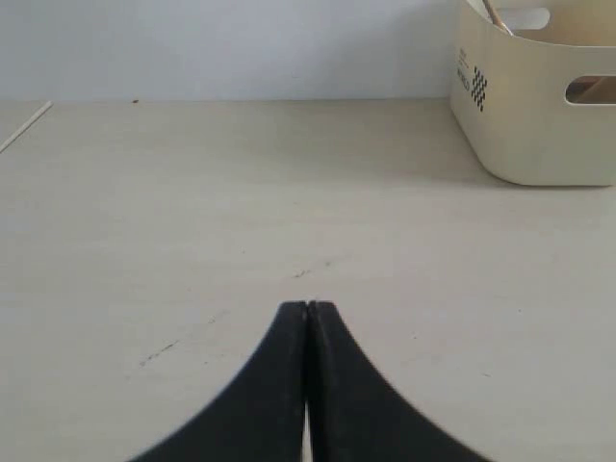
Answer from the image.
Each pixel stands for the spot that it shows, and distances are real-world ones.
As the crow flies, the point at column 577, row 69 to the point at column 492, row 396 is 10.8 inches.
Measured point to point, the point at column 543, row 420 and the point at column 434, row 346 are 2.9 inches apart.
The distance from the camera to the point at column 243, row 310 comes out to 13.7 inches.
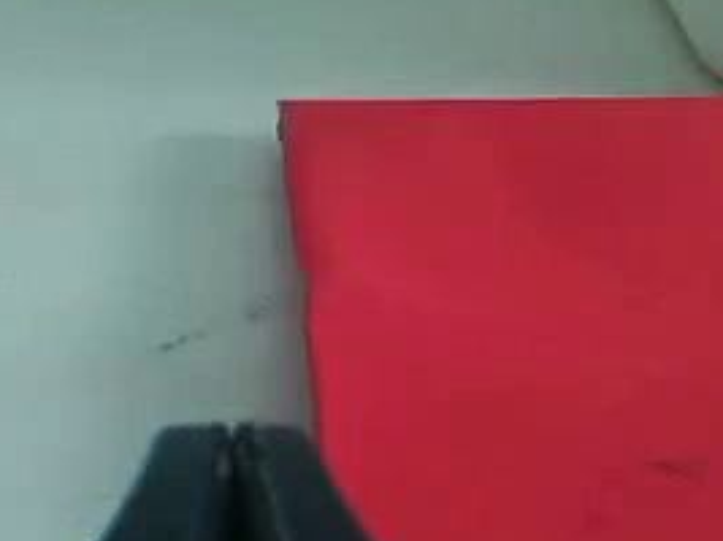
As the crow flies, the point at column 488, row 390 to the point at column 293, row 20 is 8.8 inches.
Measured point to point, the point at column 442, row 133 and the point at column 361, row 190 are 1.7 inches apart.
The distance from the camera to the point at column 442, row 133 comes out to 17.5 inches.
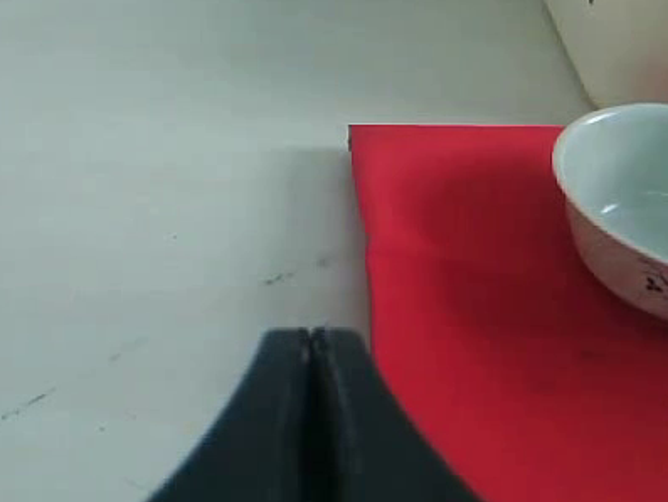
As the crow flies, the point at column 137, row 31 to the point at column 349, row 73 is 6.2 inches.
Measured point to point, the point at column 616, row 282 and the point at column 196, row 346 are 7.0 inches apart.
The distance from the camera to the point at column 581, row 157 comes out to 15.2 inches.
